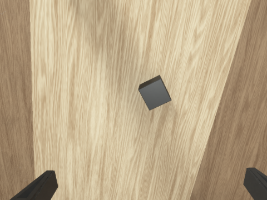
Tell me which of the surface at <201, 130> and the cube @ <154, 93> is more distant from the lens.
surface at <201, 130>

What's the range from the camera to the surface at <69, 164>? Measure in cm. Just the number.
40.0

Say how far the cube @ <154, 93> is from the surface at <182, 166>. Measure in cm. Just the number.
19.6

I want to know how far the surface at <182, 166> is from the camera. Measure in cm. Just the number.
37.4

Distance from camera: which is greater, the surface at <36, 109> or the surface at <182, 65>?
surface at <36, 109>

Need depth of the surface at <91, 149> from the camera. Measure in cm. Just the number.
38.3

